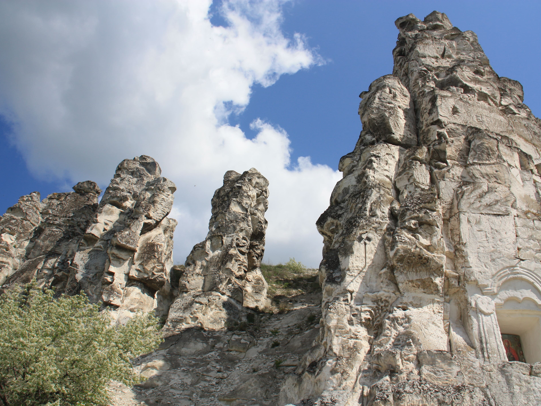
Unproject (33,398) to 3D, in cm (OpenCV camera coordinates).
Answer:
(-488, 403, 793)

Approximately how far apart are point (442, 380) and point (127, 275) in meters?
10.8

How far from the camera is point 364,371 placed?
7.89 m

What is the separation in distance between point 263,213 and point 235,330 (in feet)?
19.0

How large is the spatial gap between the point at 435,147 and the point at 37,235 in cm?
1908

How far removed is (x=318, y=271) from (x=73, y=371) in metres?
11.0

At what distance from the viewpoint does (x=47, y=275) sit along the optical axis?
55.6 ft

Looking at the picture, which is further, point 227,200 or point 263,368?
point 227,200

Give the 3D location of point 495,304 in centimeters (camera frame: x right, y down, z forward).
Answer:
(498, 225, 881)

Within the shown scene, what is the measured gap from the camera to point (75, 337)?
8.21m

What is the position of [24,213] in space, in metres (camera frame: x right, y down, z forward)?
(-13.26, 0.57, 20.76)

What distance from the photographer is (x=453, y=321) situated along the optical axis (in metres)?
8.87

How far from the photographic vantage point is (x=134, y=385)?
33.6ft

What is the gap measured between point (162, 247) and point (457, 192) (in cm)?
1055

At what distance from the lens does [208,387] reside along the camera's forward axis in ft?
34.7

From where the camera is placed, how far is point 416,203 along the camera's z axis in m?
9.88

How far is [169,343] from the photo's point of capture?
11.9m

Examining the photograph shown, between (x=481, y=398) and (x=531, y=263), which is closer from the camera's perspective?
(x=481, y=398)

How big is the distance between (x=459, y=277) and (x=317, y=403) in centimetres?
445

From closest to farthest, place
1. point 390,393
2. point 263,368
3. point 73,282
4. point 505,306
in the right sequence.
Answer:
point 390,393
point 505,306
point 263,368
point 73,282

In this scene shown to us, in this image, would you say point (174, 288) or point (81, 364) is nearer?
point (81, 364)

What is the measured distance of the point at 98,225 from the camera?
643 inches

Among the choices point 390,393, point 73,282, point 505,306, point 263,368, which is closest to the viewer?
point 390,393
